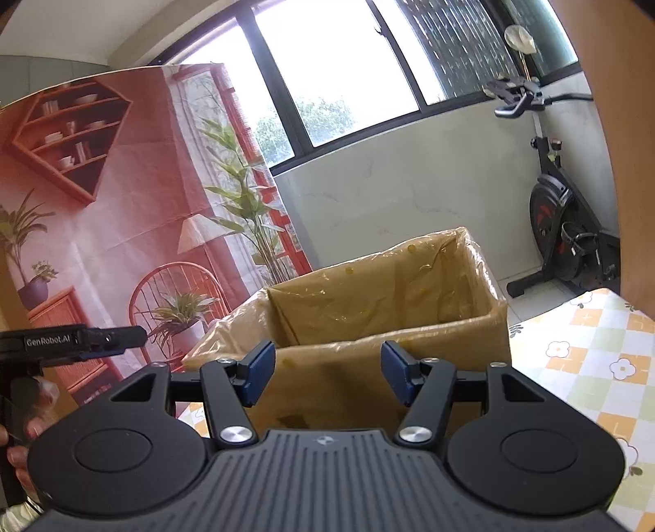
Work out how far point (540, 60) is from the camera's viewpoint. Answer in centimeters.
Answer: Point (540, 60) sits about 113.8cm away.
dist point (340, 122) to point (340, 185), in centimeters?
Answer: Straight line: 40.9cm.
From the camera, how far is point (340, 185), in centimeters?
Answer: The depth is 166.8cm.
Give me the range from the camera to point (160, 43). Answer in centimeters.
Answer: Looks like 151.5cm.
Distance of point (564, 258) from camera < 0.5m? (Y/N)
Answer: N
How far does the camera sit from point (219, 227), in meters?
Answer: 1.278m from the camera.
